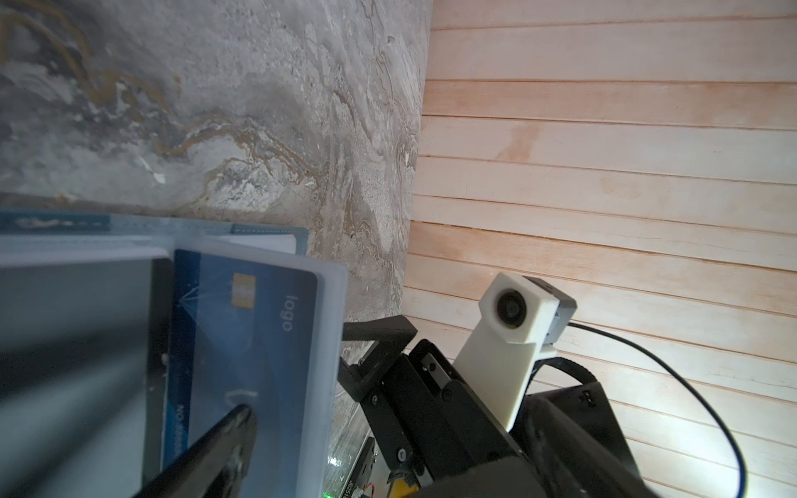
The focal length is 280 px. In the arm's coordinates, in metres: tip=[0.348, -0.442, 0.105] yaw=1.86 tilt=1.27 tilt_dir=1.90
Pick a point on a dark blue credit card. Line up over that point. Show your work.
Dark blue credit card: at (246, 336)
Where the gripper would land: (332, 402)
Error right in the picture ≈ -0.002 m
Error up in the picture ≈ 0.022 m
Picture right, in the arm's axes = (cos(yaw), sin(yaw)) = (cos(1.86), sin(1.86)) = (-0.285, 0.958)
Picture up, in the arm's axes = (-sin(yaw), cos(yaw)) = (-0.958, -0.285)
Move = error right × picture right + error up × picture up = -0.002 × (-0.285, 0.958) + 0.022 × (-0.958, -0.285) = (-0.021, -0.008) m
Target = tip + move = (0.348, -0.442) + (-0.021, -0.008) = (0.327, -0.450) m
Distance to move = √((-0.021)² + (-0.008)²) = 0.022 m
Lined up before the move (within 0.02 m)? 0.022 ≥ 0.02, so no
